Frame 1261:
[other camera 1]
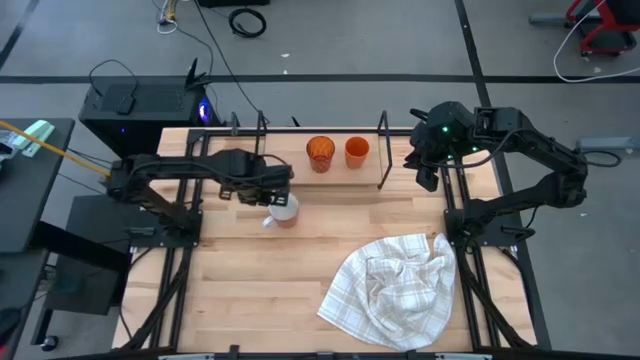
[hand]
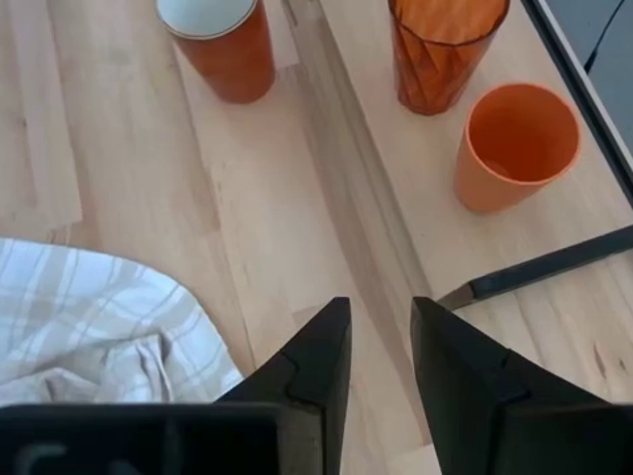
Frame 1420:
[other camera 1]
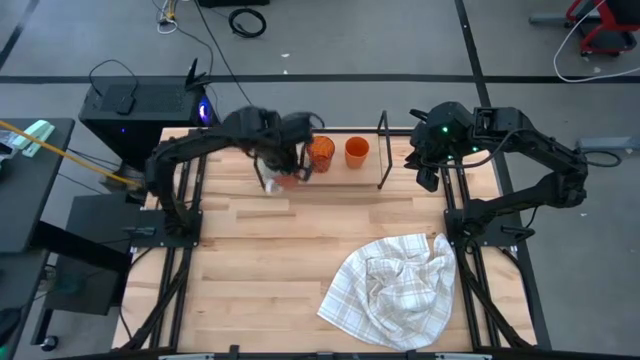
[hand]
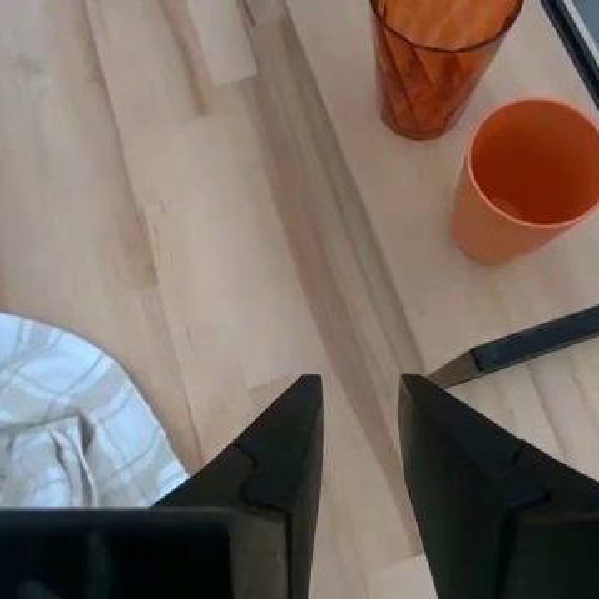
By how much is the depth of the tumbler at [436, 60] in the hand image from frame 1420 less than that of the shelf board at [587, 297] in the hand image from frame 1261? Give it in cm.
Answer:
9.6 cm.
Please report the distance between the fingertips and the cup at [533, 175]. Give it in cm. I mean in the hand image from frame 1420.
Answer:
29.6 cm.
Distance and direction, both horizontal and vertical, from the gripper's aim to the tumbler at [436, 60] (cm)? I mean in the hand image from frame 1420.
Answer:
Right 5.8 cm, then up 7.8 cm.
